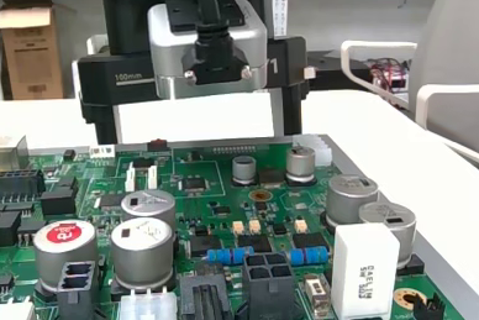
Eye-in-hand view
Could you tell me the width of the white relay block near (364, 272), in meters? 0.017 m
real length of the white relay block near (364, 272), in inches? 1.1 in
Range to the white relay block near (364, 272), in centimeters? 13.5 cm
